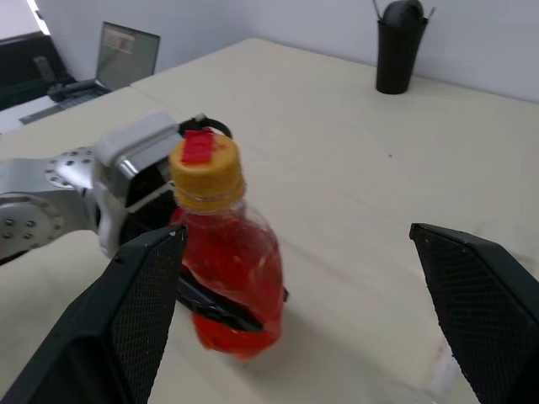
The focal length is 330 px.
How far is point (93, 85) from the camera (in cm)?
108.2
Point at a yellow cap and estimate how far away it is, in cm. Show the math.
Position in the image: (210, 185)
Edges: (173, 180), (240, 167)
Size in the image = sqrt((240 - 173)**2 + (180 - 167)**2) = 68 px
Real size ~ 2.8 cm
Distance from the camera = focal length * real size / size in the image = 330 * 2.8 / 68 = 13.6 cm
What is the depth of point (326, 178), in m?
0.447
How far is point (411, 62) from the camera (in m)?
0.580
